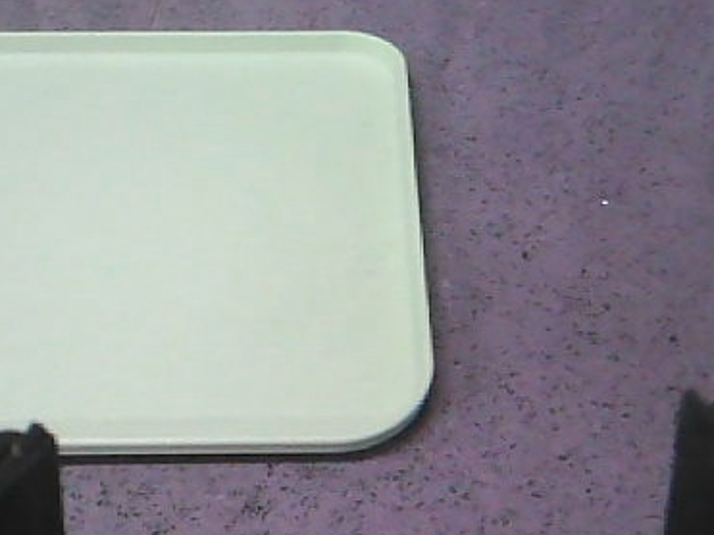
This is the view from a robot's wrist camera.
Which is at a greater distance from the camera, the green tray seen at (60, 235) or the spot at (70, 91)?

spot at (70, 91)

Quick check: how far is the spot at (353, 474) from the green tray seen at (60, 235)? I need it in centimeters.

16.9

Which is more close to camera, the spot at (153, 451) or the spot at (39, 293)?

spot at (153, 451)

